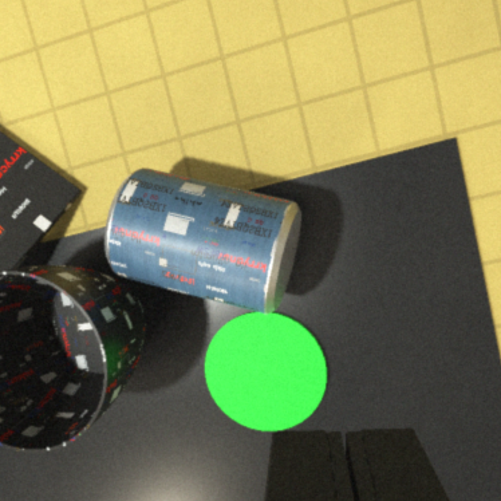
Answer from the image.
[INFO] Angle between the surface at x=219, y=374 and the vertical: 90 degrees
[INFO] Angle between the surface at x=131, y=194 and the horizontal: 36 degrees
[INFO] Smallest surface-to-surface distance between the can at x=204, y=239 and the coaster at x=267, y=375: 20mm
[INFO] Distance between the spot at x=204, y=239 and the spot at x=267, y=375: 130mm
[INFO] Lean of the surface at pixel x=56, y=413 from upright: 9 degrees
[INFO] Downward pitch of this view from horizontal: 75 degrees
